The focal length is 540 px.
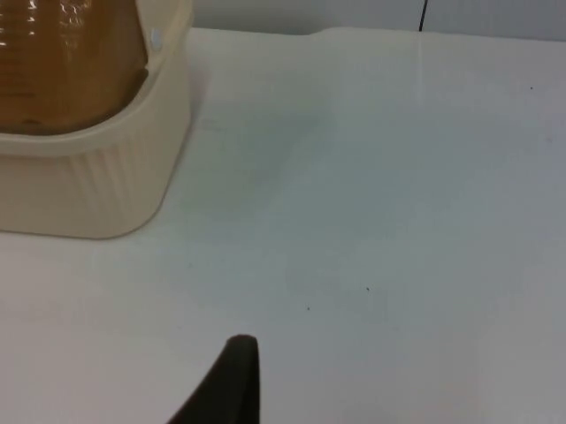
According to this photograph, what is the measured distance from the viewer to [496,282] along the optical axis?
1.567ft

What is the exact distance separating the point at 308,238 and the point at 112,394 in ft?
0.706

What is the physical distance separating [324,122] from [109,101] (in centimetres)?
27.4

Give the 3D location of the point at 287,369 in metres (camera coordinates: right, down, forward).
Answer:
(0.005, 0.113, 0.426)

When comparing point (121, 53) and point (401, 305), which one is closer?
point (121, 53)

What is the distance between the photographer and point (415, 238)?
0.510 m

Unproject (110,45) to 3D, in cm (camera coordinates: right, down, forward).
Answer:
(-12.8, -13.6, 40.4)

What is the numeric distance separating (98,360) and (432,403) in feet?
0.855

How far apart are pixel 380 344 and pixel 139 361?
194 mm

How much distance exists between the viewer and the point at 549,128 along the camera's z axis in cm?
60.9

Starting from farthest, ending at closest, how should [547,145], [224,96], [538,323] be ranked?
1. [224,96]
2. [547,145]
3. [538,323]

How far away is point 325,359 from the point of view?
0.431 m

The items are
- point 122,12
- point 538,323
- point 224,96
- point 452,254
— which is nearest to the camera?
point 122,12

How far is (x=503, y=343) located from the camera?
440 mm

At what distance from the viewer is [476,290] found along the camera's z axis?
472 mm

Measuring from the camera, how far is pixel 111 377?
42.2 cm

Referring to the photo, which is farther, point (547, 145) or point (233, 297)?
point (547, 145)

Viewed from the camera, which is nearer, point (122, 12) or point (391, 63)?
point (122, 12)

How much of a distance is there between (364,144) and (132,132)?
0.272 metres

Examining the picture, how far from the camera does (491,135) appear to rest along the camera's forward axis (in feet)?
1.976

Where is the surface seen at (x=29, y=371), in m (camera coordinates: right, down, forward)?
(-0.198, 0.113, 0.426)

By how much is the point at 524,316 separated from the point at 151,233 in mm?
340

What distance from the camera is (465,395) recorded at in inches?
16.24
